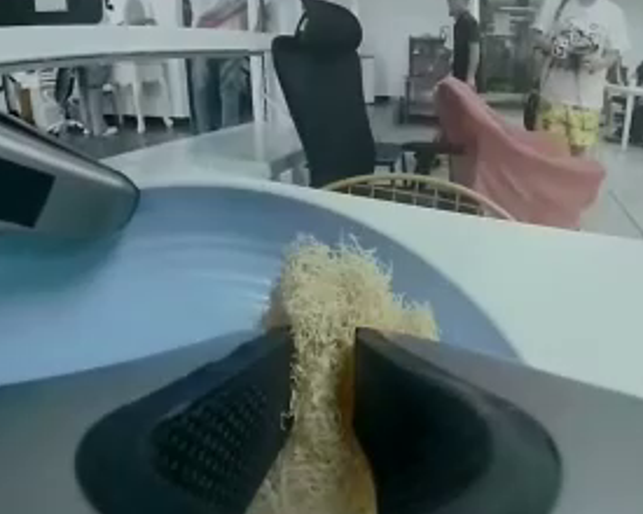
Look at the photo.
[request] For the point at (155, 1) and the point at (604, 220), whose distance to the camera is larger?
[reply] The point at (155, 1).
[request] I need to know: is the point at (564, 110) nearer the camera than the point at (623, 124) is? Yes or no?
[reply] Yes.
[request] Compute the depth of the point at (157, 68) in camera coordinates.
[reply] 10.7 ft.
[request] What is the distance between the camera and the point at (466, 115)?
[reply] 3.8 ft.
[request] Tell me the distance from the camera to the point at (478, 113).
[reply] 3.8 ft.
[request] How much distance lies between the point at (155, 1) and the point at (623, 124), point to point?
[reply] 18.9 ft.
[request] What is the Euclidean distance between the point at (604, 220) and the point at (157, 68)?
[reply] 14.1 ft.
